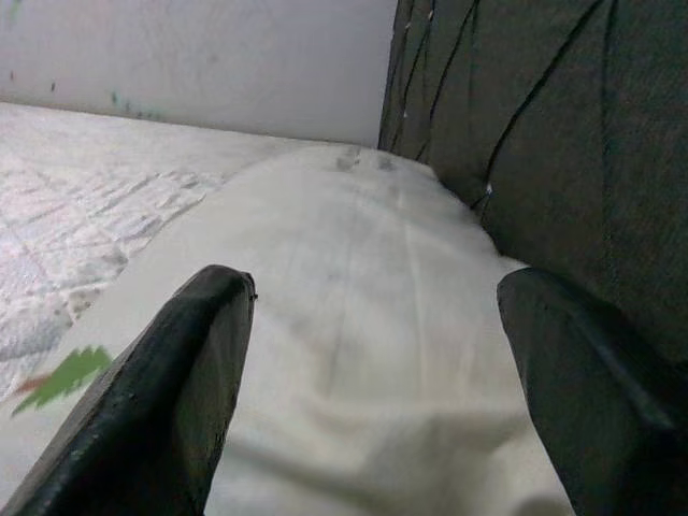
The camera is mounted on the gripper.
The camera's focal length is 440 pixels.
Operator: Range to the surface at 324,227? Use cm.
Robot: 27.0 centimeters
Operator: please estimate depth for the surface at 197,289
Use cm.
Robot: 8.2 centimeters
Operator: Determine the distance from the surface at 324,227 to the surface at 636,120. Use cm.
Robot: 17.8 centimeters
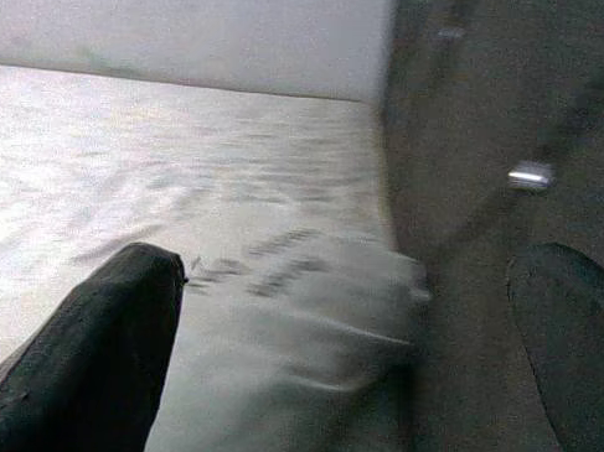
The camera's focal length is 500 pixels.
Operator: Range to the surface at 190,208? Use cm.
Robot: 86.2 centimeters
Operator: please estimate depth for the surface at 469,40
Use cm.
Robot: 45.0 centimeters
Operator: Determine the distance from the surface at 101,186 to the surface at 469,40. Use cm.
Robot: 68.9 centimeters
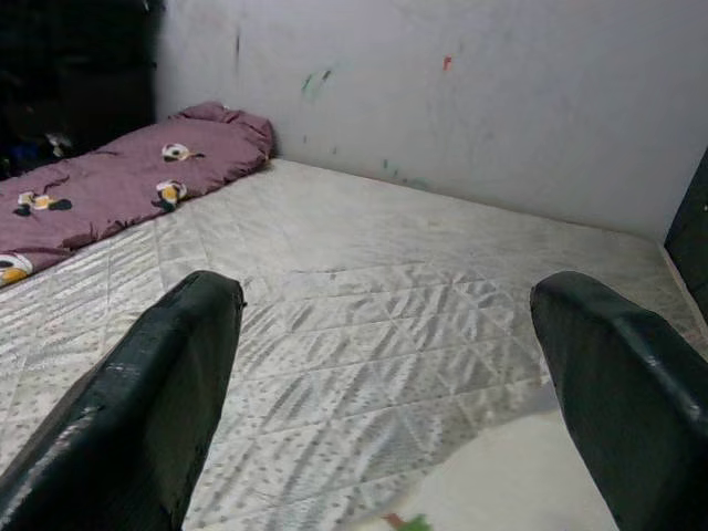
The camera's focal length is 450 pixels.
Operator: Range to the surface at 18,383? Use cm.
Robot: 61.3 centimeters
Operator: please estimate depth for the surface at 584,456
Use cm.
Robot: 8.2 centimeters
Operator: Determine the distance from the surface at 336,283 to the surface at 584,456. Use cm.
Robot: 82.2 centimeters
